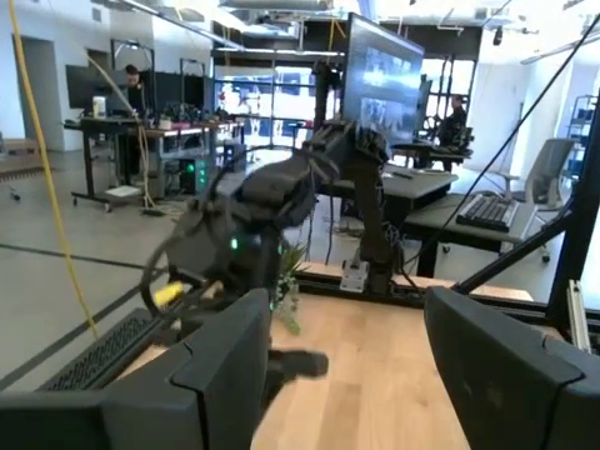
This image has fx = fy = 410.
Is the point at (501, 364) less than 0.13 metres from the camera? Yes.
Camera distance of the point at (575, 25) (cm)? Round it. 476 centimetres, roughly.
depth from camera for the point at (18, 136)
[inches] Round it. Around 212 inches.
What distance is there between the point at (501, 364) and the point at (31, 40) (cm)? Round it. Just about 655 centimetres.
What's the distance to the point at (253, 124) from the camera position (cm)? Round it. 558 centimetres or so.
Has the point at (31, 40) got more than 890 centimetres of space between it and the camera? No.
